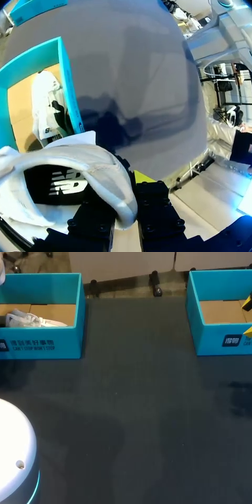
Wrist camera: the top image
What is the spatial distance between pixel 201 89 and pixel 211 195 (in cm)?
164.2

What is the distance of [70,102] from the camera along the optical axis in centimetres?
21.7

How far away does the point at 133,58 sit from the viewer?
14.71 inches

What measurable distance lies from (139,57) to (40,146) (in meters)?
0.49

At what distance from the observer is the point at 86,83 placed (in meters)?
0.34

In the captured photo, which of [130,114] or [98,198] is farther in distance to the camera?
[130,114]

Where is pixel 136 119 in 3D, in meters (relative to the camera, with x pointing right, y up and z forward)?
(0.039, 0.022, 0.404)

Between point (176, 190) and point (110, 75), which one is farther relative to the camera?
point (176, 190)

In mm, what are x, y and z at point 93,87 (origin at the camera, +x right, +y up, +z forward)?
(-109, 127, 344)

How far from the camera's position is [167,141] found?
462mm

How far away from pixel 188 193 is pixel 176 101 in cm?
168.9

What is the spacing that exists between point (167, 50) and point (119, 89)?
0.33 m

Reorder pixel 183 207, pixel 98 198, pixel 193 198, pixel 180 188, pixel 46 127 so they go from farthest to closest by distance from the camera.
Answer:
1. pixel 180 188
2. pixel 193 198
3. pixel 183 207
4. pixel 46 127
5. pixel 98 198

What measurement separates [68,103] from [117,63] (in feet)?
0.84

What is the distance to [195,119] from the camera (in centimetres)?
51.2

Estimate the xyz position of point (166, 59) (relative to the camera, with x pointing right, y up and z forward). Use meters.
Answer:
(0.182, 0.305, 0.418)

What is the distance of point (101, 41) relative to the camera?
1.074 ft

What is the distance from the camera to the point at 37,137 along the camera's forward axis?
0.694 ft

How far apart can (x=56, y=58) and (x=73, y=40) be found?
0.12 metres

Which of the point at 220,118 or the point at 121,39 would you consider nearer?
the point at 121,39

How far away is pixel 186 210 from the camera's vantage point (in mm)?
1023

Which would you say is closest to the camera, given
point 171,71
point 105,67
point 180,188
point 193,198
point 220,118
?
point 105,67

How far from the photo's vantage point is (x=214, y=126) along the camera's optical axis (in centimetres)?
108.9
